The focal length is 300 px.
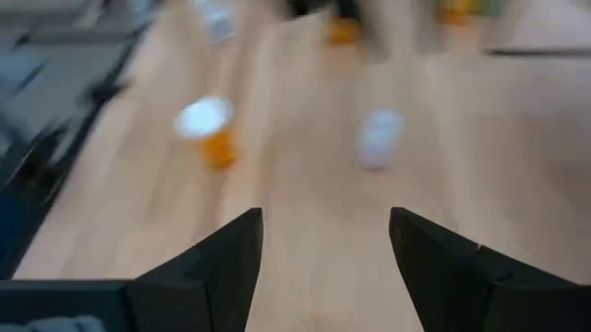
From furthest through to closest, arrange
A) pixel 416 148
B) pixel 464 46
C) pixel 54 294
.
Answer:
pixel 464 46
pixel 416 148
pixel 54 294

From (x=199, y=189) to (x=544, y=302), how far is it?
301 mm

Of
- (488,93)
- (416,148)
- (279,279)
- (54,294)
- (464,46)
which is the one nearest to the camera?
(54,294)

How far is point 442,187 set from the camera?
30.6cm

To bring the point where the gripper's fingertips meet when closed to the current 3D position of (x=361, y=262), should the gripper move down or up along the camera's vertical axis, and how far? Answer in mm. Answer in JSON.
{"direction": "down", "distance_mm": 67}

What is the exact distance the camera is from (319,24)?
1.510 ft

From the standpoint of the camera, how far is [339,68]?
0.405 m

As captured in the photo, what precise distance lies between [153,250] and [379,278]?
21.0 cm

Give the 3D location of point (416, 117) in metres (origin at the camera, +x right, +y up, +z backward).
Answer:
(0.141, 0.060, -0.356)

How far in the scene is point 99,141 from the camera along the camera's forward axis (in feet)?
1.151

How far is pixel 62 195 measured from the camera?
1.028ft

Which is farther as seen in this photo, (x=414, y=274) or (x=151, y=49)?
(x=151, y=49)

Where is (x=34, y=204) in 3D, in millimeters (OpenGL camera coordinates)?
(-270, -37, -305)

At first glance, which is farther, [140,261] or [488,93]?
[488,93]

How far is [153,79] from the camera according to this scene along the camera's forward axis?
404 mm

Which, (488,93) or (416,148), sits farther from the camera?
(488,93)

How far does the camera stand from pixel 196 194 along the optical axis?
1.017 feet

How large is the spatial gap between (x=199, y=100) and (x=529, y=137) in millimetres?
393

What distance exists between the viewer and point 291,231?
0.287 meters

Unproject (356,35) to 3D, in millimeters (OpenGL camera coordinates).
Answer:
(87, 196, -442)

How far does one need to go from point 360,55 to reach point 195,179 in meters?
0.277

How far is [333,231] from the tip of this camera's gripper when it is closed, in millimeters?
183

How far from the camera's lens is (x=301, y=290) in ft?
0.849

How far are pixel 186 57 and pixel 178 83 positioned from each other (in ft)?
0.176

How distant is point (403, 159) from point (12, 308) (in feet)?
1.073

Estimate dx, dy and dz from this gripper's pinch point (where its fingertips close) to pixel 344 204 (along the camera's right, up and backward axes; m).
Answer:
(0.036, -0.018, -0.191)

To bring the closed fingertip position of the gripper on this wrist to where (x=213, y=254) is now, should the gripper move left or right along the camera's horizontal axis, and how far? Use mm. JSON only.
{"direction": "left", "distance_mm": 30}
